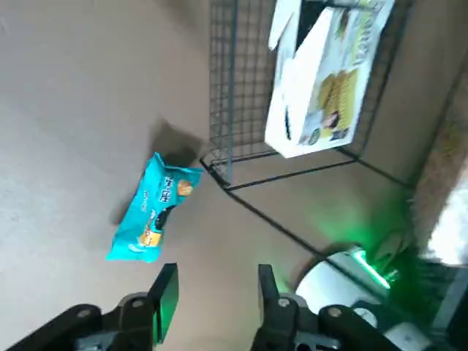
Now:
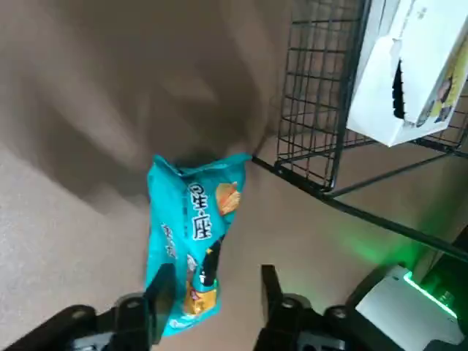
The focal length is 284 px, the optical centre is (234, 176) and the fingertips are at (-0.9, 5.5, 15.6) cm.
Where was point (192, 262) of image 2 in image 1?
[153, 213]
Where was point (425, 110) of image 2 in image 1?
[306, 135]
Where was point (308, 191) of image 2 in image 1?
[221, 185]
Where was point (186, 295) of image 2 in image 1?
[143, 232]
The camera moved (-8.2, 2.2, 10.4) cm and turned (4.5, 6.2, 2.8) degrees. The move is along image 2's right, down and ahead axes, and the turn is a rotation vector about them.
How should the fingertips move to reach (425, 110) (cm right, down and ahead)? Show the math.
Same point in image 1: (306, 135)
Lens distortion: small
Without the rotation = (306, 135) rotated by (-4.5, -6.2, -2.8) degrees = (272, 156)
Disparity in x = 272 - 425 = -153 px
Pixels from centre = 272 - 234 = 38 px
Depth = (focal length × move right - pixels from centre × move ahead) / disparity = (284 × (-8.2) - 38 × 10.4) / (-153) = (-2328.8 - 395.2) / (-153) = -2724 / (-153) = 17.8 cm
Right of the camera = (x - centre x) × depth / focal length = (425 - 234) × 17.8 / 284 = 12.0 cm
Down from the camera = (y - centre y) × depth / focal length = (110 - 176) × 17.8 / 284 = -4.1 cm
Offset = (right, down, depth) - fingertips = (12.0, -4.1, 17.8) - (-0.9, 5.5, 15.6) = (12.9, -9.6, 2.2) cm
Between the fingers? no
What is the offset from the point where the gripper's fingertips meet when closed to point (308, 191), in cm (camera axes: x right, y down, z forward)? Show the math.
Same point in image 1: (221, 185)
Lens distortion: small
Without the rotation = (221, 185) rotated by (-4.5, -6.2, -2.8) degrees = (191, 209)
Disparity in x = 191 - 308 = -117 px
Pixels from centre = 191 - 234 = -43 px
Depth = (focal length × move right - pixels from centre × move ahead) / disparity = (284 × (-8.2) - (-43) × 10.4) / (-117) = (-2328.8 - (-447.2)) / (-117) = -1881.6 / (-117) = 16.1 cm
Right of the camera = (x - centre x) × depth / focal length = (308 - 234) × 16.1 / 284 = 4.2 cm
Down from the camera = (y - centre y) × depth / focal length = (191 - 176) × 16.1 / 284 = 0.9 cm
Offset = (right, down, depth) - fingertips = (4.2, 0.9, 16.1) - (-0.9, 5.5, 15.6) = (5.1, -4.6, 0.5) cm
Between the fingers? no
